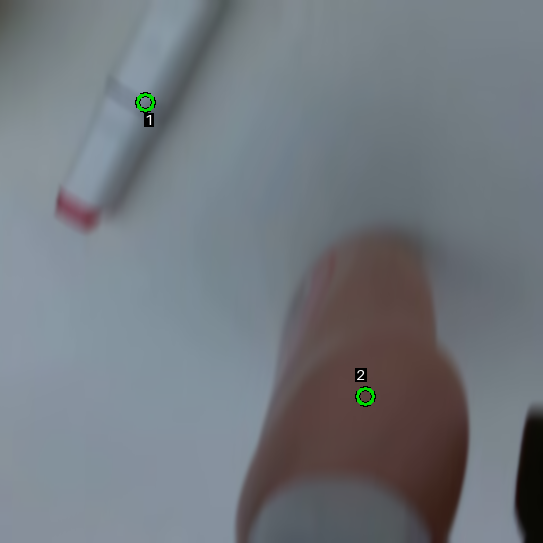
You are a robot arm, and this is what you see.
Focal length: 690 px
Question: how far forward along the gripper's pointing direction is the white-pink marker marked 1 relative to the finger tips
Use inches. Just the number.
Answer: 3.2

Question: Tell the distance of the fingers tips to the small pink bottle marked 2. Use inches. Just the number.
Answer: 0.9

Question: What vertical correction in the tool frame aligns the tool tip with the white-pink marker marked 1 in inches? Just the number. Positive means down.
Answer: -1.8

